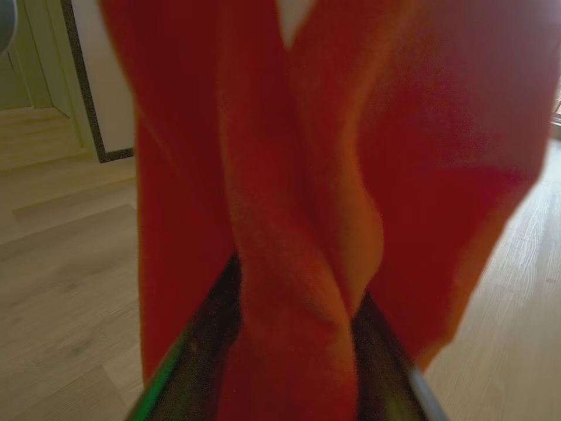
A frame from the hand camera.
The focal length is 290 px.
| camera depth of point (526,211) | 1.353m |
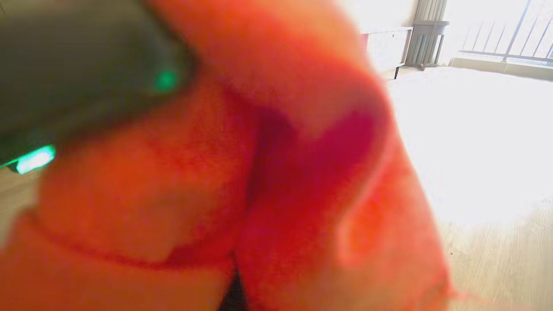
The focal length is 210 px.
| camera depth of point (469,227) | 0.714m |
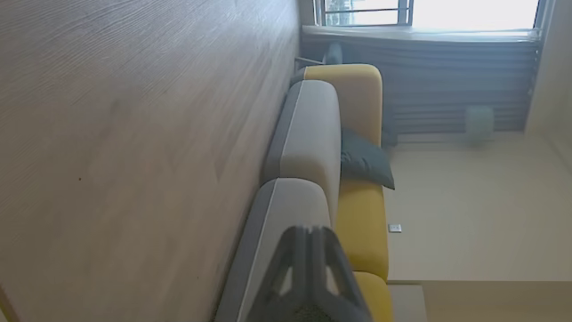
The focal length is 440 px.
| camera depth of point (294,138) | 2.284m |
